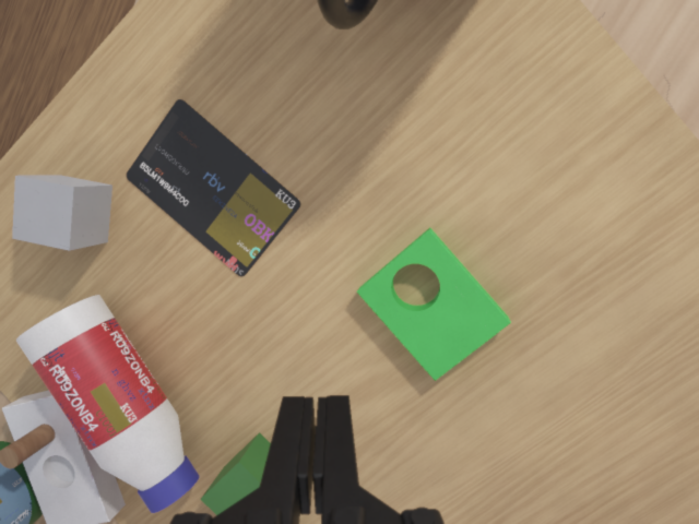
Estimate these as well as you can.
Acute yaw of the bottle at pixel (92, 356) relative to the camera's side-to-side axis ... 58 deg
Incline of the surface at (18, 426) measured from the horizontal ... 0 deg
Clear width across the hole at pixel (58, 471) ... 0.8 in
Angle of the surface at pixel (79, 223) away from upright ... 0 deg
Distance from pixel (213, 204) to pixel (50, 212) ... 3.1 in
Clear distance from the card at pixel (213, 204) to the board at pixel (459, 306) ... 2.0 in
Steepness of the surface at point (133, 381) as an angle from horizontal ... 74 deg
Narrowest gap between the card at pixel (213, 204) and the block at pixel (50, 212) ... 0.4 in
